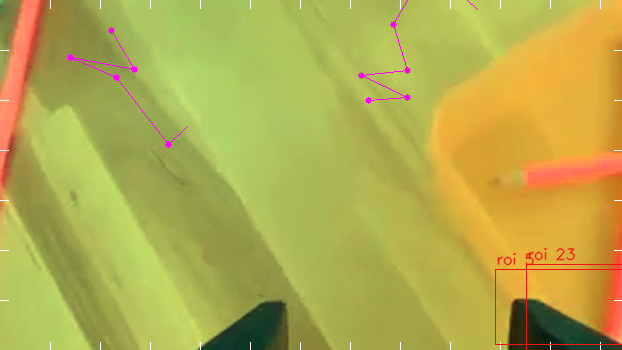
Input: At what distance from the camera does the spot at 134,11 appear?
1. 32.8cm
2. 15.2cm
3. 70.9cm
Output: 1
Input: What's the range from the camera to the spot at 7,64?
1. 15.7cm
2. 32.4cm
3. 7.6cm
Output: 2
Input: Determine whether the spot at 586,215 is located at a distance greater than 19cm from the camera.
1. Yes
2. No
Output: 1
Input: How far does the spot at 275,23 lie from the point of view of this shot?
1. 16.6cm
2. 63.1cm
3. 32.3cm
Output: 3
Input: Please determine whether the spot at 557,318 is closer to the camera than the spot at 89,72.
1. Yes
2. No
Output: 1
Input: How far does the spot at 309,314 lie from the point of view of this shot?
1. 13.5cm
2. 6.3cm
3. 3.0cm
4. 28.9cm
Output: 4
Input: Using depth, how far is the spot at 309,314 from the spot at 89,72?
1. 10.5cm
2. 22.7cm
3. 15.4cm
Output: 3
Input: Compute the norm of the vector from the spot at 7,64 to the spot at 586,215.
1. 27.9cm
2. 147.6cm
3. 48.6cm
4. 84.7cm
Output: 1
